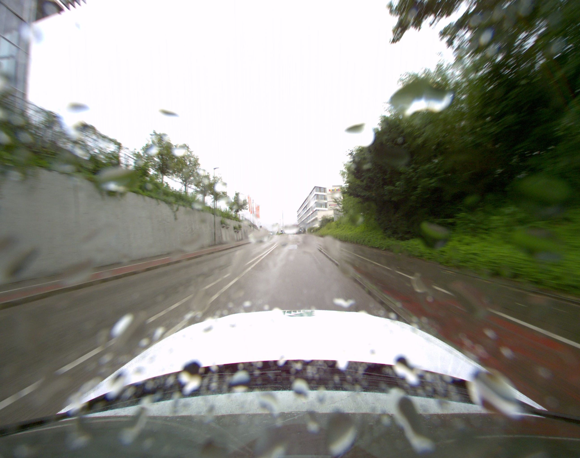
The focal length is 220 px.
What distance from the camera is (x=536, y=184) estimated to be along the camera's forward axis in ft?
24.4

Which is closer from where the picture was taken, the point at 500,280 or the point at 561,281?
the point at 561,281

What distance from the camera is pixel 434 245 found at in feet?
24.6

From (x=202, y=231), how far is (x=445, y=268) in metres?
19.3

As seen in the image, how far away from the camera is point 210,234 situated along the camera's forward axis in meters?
22.0

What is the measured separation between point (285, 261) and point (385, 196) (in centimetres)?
570

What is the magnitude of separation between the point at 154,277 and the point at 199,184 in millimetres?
16488

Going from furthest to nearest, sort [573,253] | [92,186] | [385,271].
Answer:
[92,186], [385,271], [573,253]

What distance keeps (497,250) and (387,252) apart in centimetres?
531

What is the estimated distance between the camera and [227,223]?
92.7 ft

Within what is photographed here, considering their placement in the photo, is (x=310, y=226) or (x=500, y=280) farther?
(x=310, y=226)

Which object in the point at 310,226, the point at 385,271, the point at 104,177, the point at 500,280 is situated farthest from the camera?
the point at 310,226

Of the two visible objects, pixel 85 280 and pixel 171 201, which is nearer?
pixel 85 280

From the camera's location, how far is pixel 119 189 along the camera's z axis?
11631mm

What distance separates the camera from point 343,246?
15273mm

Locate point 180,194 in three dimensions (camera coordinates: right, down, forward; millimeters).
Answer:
(-10034, -2891, 19248)

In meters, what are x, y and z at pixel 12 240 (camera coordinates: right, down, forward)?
(-8.79, 0.41, 6.78)

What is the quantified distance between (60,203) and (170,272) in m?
4.75

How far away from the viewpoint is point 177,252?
1570cm

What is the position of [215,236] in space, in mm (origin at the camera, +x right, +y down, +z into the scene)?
(-8331, 924, 22877)

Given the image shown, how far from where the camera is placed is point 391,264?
24.7 ft

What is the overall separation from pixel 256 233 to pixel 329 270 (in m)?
53.4

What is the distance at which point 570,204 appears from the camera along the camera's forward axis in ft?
21.9
